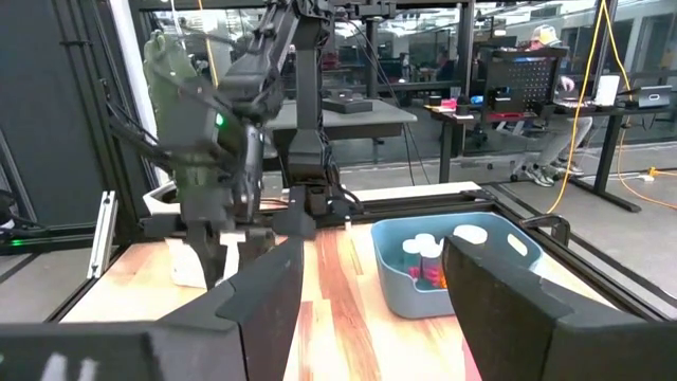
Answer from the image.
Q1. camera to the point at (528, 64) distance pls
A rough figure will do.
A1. The z-distance from the camera to the point at (528, 64) is 214 cm.

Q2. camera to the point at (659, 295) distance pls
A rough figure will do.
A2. The z-distance from the camera to the point at (659, 295) is 171 cm.

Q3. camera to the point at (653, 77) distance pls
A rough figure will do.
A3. The z-distance from the camera to the point at (653, 77) is 387 cm.

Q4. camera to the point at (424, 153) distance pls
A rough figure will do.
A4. The z-distance from the camera to the point at (424, 153) is 360 cm.

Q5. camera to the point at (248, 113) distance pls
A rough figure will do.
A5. The z-distance from the camera to the point at (248, 113) is 34 cm.

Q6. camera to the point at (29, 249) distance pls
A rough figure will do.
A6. The z-distance from the camera to the point at (29, 249) is 63 cm.

